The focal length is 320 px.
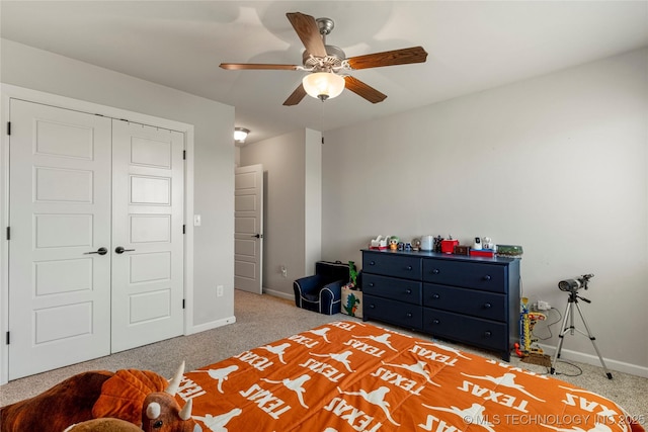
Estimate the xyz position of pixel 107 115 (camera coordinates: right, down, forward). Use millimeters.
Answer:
(-1943, -901, 2838)

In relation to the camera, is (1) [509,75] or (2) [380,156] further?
(2) [380,156]

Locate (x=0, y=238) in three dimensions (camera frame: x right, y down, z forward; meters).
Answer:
(-2.39, 0.16, 2.33)

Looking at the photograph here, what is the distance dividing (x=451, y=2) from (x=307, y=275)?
363 centimetres

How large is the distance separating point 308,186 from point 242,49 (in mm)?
2390

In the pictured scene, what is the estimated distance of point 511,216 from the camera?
3.09m

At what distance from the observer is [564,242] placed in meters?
2.80

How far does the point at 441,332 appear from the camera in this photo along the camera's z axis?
10.1 ft

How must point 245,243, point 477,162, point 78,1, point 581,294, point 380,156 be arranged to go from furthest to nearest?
point 245,243 > point 380,156 > point 477,162 > point 581,294 > point 78,1

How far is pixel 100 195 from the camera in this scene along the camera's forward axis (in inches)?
110

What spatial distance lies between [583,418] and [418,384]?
1.73ft

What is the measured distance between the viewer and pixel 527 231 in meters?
3.00

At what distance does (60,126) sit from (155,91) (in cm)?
89

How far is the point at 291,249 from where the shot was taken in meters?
4.83

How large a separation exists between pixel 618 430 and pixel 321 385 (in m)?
0.98

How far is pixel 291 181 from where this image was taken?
4.82 metres

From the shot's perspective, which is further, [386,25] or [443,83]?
[443,83]

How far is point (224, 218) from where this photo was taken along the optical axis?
12.1 ft

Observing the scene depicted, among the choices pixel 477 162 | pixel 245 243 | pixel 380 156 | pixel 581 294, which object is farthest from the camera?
pixel 245 243

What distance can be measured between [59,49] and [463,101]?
3.71 m

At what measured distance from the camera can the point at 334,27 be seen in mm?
2174

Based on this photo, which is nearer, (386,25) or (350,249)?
(386,25)

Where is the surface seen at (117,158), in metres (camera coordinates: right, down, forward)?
(-1.89, -0.53, 2.89)
